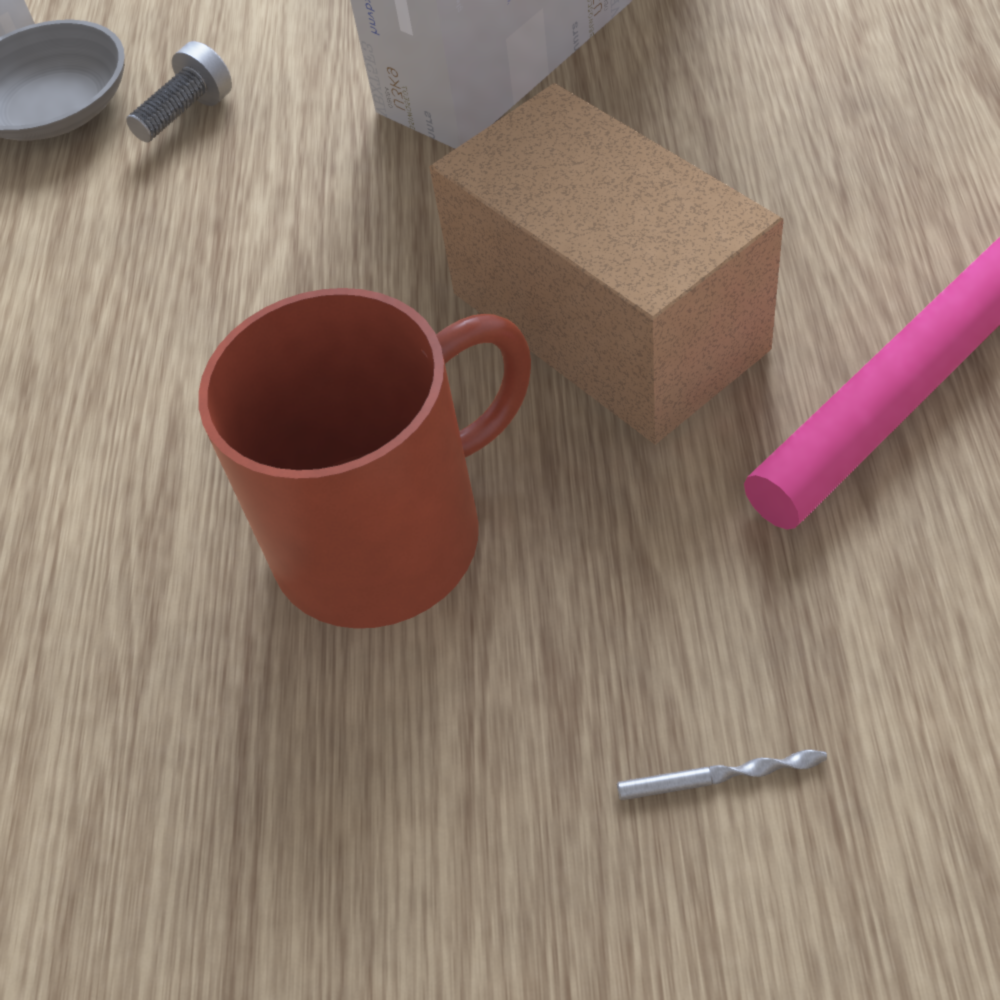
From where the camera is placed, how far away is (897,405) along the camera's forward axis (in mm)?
474

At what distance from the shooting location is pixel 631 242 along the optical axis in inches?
18.34

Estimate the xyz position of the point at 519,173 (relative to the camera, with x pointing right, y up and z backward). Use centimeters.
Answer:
(0.7, 12.5, -49.4)

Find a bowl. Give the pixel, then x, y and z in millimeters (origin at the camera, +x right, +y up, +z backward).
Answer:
(56, 77), at (-233, 222, -679)

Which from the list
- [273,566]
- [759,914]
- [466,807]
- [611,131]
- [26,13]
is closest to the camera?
[759,914]

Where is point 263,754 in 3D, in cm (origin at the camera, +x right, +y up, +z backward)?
(-8.1, -8.7, -44.3)

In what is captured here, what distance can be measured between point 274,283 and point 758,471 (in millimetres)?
241

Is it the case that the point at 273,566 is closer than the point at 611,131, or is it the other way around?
the point at 273,566

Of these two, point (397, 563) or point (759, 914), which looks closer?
point (759, 914)

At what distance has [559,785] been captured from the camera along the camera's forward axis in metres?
0.425

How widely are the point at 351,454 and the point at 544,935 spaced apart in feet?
0.661

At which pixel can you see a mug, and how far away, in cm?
[340, 410], 48.6 cm

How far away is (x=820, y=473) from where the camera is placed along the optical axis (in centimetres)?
45.8

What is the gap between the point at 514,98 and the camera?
628 mm

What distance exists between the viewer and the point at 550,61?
2.090 ft

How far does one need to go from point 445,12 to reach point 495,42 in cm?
4.3

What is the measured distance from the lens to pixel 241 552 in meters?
0.493

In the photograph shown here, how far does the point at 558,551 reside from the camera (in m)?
0.478

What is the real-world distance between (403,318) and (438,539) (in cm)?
7.6
